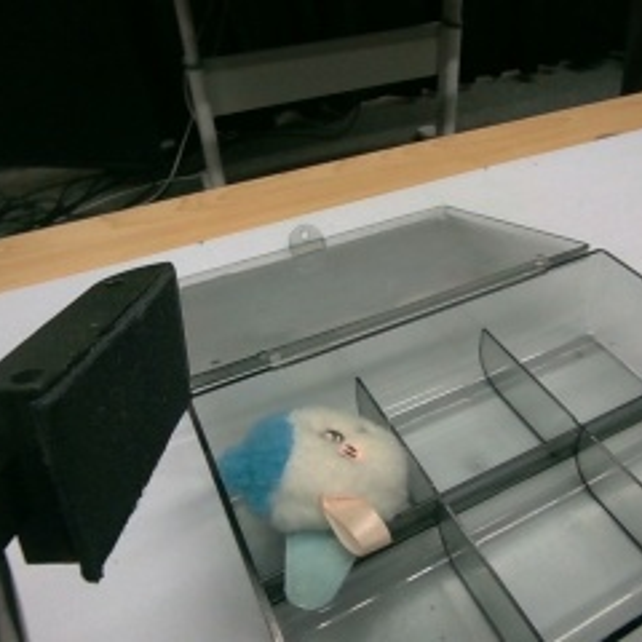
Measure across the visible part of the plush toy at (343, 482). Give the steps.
True span ≈ 4.6 cm
Endpoints: (273, 523), (401, 450)
Span in the image = √((401 - 273)² + (523 - 450)²) = 147 px
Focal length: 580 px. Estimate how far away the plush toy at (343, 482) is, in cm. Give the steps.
Distance from the camera = focal length · true span / span in the image = 580 · 4.6 / 147 = 18.1 cm
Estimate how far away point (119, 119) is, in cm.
172.6
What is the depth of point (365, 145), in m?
2.107
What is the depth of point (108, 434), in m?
0.075
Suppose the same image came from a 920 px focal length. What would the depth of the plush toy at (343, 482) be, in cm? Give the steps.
Distance from the camera = focal length · true span / span in the image = 920 · 4.6 / 147 = 28.8 cm
